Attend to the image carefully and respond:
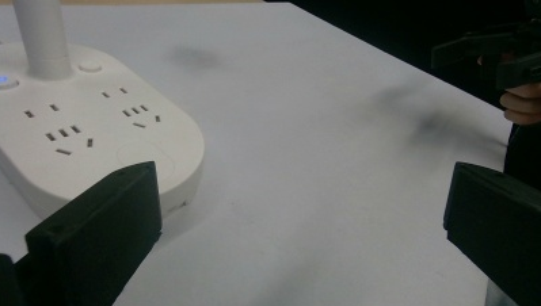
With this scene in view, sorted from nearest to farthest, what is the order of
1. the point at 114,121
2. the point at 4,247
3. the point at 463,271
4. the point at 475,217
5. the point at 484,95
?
the point at 475,217
the point at 4,247
the point at 114,121
the point at 463,271
the point at 484,95

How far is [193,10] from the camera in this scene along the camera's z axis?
0.446m

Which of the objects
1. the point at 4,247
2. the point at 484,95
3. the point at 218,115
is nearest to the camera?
the point at 4,247

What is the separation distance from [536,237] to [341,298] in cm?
12.8

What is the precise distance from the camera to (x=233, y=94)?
0.303 meters

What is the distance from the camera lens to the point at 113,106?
0.632 feet

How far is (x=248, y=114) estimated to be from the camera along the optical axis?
0.929 ft

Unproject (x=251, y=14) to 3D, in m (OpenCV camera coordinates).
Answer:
(-0.033, -0.240, 0.507)

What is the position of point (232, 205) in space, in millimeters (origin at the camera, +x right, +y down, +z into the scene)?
(-26, 35, 199)

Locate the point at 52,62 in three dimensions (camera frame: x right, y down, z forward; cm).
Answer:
(-13.8, -5.7, 18.6)

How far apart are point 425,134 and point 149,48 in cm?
33.5

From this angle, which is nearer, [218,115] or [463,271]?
[463,271]

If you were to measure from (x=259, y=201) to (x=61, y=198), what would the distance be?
11.5cm

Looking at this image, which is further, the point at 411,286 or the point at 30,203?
the point at 411,286

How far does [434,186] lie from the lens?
0.916ft

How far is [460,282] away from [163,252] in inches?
7.82

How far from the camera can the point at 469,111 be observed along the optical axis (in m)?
0.446

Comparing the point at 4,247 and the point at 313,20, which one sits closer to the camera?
the point at 4,247

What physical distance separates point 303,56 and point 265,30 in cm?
8.5

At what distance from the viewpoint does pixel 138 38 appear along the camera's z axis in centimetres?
33.4

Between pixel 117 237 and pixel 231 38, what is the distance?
1.254 ft

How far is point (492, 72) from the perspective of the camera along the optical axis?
31.6 centimetres

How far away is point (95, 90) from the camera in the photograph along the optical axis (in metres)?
0.200
